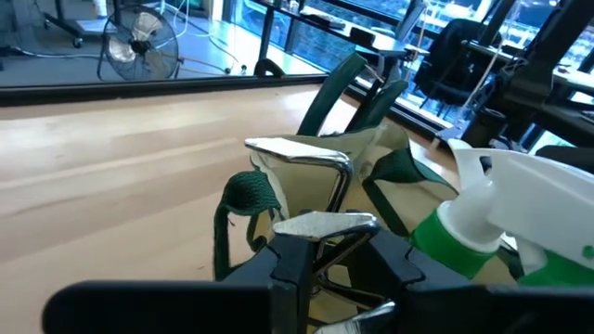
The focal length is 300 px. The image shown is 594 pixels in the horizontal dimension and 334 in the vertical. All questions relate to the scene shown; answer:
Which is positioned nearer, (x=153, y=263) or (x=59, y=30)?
(x=153, y=263)

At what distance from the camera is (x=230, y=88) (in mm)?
576

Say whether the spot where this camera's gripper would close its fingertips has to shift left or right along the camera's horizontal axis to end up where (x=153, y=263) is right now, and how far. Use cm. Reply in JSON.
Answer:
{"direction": "left", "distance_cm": 12.7}

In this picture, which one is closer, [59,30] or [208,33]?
[59,30]

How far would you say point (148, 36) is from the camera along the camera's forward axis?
7.436ft

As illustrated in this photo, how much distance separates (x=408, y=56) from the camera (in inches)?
87.32

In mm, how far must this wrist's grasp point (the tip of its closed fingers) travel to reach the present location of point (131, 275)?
190

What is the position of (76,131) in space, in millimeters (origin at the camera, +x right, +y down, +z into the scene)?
(-264, -46, 352)

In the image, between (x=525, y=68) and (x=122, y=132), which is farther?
(x=525, y=68)

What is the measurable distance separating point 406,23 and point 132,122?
133.20 inches

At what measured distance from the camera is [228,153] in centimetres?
39.6

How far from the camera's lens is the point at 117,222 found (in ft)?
0.86

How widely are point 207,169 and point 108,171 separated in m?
0.10

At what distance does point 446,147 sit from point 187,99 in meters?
0.49

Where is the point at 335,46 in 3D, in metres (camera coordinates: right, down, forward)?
(0.434, -1.502, 3.648)

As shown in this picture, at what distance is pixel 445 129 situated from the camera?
61.9 cm

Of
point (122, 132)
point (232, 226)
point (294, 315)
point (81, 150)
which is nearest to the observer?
point (294, 315)

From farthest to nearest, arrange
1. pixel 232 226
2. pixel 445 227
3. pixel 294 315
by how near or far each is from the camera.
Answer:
1. pixel 232 226
2. pixel 445 227
3. pixel 294 315

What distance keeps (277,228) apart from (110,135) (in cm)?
36.0

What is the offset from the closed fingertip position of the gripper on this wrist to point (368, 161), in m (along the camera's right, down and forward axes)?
(0.033, -0.024, 0.079)

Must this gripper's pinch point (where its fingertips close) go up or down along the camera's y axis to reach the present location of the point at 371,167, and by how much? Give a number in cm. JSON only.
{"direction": "up", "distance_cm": 2.1}

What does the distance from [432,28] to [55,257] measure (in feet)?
11.62

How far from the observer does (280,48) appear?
4.26 metres

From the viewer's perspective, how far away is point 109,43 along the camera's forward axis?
2.35 metres

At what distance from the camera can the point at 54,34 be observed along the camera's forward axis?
2915 millimetres

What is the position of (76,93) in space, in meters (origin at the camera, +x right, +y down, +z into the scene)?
(-0.307, -0.106, 0.408)

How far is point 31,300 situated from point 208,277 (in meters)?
0.11
